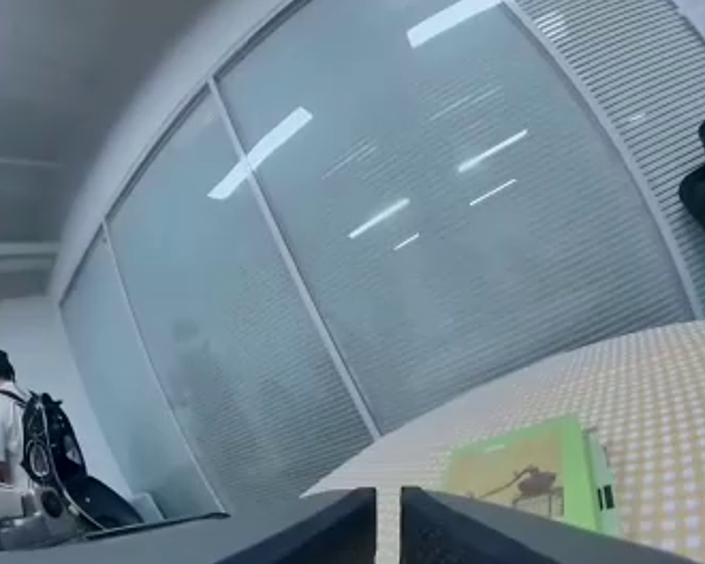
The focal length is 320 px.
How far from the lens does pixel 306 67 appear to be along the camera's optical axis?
1.16 m

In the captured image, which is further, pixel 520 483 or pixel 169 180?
pixel 169 180

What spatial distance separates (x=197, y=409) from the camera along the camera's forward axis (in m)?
1.44

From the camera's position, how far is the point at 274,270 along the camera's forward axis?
1217 mm

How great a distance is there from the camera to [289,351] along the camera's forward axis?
119.3 cm

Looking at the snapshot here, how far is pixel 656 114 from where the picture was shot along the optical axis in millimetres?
665

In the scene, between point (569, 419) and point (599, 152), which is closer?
point (569, 419)

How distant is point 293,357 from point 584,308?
0.99 m

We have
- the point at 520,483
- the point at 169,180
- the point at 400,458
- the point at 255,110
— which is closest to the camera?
the point at 520,483

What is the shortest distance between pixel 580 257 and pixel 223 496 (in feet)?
6.14

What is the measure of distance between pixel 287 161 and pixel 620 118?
109.8 cm

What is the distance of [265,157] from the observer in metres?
1.24

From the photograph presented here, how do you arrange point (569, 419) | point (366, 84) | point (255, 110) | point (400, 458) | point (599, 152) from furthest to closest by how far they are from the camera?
point (255, 110) > point (366, 84) > point (599, 152) > point (400, 458) > point (569, 419)

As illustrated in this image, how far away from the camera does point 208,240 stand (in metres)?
1.37

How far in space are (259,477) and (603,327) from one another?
1.48m

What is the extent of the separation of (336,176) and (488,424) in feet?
2.96

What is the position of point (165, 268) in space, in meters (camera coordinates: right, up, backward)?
(-0.911, 0.086, -1.501)

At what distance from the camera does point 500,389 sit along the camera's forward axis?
69.1cm

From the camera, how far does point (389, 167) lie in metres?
1.02

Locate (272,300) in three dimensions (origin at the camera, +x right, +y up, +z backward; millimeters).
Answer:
(-305, -65, -1223)

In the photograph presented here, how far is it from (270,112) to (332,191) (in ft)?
1.51

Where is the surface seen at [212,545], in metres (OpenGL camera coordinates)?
(-0.035, -0.060, -0.058)
